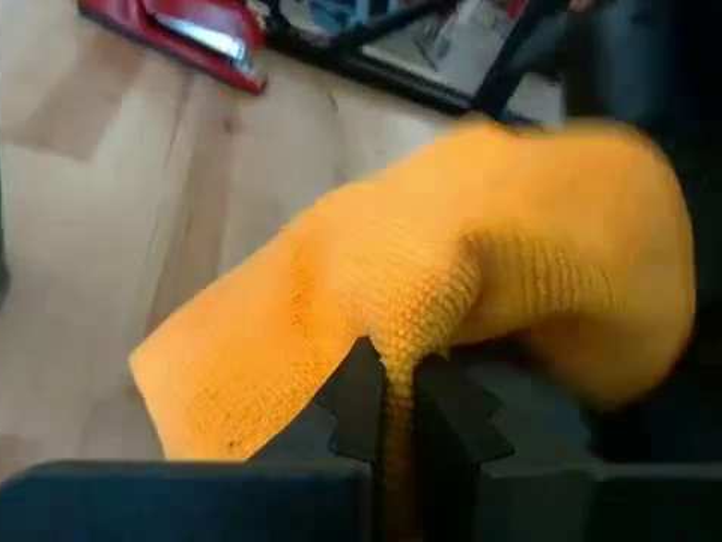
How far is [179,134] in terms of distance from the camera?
0.368 m

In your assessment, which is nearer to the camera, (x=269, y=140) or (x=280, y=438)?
(x=280, y=438)

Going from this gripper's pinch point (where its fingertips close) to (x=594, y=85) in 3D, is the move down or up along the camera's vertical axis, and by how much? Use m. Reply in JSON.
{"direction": "up", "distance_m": 0.089}

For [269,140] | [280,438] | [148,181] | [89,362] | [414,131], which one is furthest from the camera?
[414,131]

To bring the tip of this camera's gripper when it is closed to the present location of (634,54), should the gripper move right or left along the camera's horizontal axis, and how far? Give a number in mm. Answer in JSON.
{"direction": "right", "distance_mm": 91}

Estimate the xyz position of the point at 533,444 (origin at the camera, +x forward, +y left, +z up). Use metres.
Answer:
(0.062, -0.022, -0.022)

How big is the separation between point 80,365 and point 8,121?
0.195 meters

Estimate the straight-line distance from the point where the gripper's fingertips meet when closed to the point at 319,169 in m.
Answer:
0.331

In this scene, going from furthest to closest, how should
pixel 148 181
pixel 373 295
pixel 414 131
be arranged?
pixel 414 131
pixel 148 181
pixel 373 295

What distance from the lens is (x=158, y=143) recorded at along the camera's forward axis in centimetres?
34.8

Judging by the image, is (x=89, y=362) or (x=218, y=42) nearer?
(x=89, y=362)

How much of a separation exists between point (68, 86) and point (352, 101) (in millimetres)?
313

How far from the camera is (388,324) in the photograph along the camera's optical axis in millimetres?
92

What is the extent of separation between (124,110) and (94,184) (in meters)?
0.102

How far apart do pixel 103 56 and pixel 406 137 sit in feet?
1.038

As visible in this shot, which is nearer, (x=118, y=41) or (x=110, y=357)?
(x=110, y=357)

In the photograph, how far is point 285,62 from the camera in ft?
1.909

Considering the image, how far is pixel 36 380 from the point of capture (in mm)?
190

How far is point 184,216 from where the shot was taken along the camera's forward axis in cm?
30.1

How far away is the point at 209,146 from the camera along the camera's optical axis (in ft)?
1.227

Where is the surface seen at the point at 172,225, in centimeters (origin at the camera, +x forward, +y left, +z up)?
(29.0, 11.4, 2.8)

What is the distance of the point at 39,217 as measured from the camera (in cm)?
25.2

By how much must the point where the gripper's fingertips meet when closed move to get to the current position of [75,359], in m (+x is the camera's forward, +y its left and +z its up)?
(0.093, 0.128, -0.018)

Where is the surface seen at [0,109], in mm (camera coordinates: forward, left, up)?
(302, 232, 104)

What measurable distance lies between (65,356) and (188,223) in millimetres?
118

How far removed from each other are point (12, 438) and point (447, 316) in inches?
6.77

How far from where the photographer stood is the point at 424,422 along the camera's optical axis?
0.076 m
